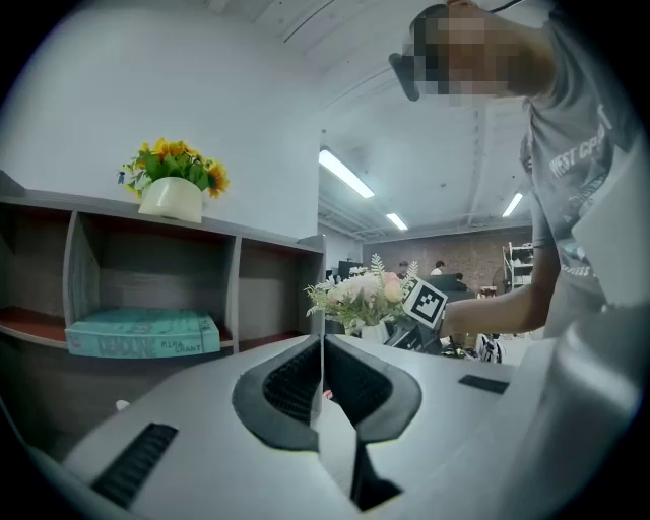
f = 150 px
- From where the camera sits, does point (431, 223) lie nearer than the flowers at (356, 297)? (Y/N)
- N
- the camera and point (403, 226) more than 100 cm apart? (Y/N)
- Y
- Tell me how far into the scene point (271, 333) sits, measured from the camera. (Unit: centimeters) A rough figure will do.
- It's about 44 cm away.
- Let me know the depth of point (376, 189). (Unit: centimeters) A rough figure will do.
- I'd estimate 262 cm.
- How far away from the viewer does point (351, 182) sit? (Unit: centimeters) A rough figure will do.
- Depth: 182 cm.
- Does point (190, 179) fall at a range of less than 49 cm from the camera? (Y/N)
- Y
